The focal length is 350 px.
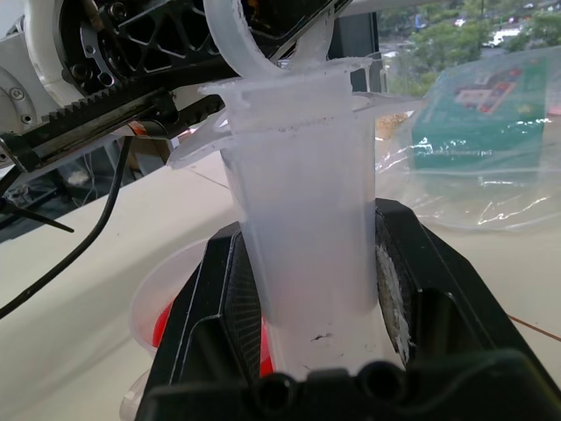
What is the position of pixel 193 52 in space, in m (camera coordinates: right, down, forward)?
(-0.022, -0.042, 0.091)

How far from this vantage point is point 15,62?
147 millimetres

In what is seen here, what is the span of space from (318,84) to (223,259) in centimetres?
4.1

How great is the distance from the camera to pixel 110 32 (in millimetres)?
99

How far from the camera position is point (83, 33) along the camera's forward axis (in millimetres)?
107

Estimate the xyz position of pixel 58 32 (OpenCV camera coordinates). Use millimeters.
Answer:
(-68, -56, 107)

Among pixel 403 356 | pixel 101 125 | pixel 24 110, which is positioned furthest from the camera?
pixel 24 110

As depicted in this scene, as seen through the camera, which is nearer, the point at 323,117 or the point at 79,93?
the point at 323,117

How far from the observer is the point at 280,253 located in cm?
7.9

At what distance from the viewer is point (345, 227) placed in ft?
0.250

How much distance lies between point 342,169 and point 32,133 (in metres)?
0.075

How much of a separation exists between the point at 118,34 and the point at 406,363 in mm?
110

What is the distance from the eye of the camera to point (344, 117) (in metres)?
0.070

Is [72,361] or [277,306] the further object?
[72,361]

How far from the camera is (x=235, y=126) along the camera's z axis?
0.071m

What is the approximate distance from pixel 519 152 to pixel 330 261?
337 mm

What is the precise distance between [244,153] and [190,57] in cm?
3.9

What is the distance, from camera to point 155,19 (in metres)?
0.091

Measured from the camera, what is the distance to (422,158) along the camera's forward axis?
35.9 centimetres

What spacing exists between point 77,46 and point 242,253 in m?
0.087

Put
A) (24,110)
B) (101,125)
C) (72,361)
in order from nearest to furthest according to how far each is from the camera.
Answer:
(101,125), (24,110), (72,361)

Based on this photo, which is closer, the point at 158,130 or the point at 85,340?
the point at 158,130

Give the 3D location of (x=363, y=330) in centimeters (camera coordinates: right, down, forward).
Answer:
(2.2, 3.0, 8.8)
